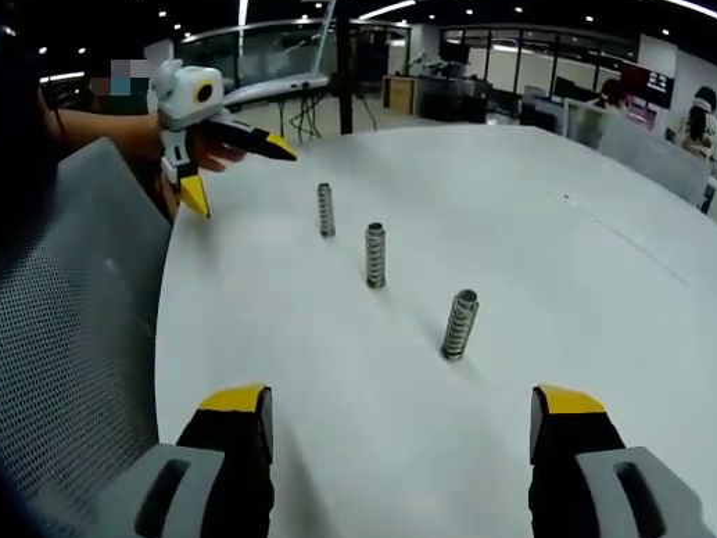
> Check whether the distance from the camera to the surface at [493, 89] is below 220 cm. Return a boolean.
False
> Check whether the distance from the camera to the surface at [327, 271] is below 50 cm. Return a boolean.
True
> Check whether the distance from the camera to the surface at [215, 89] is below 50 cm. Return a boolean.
True
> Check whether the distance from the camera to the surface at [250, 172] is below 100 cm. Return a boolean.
True
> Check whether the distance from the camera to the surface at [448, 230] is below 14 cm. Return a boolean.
False
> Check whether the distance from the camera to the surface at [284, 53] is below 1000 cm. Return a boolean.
True
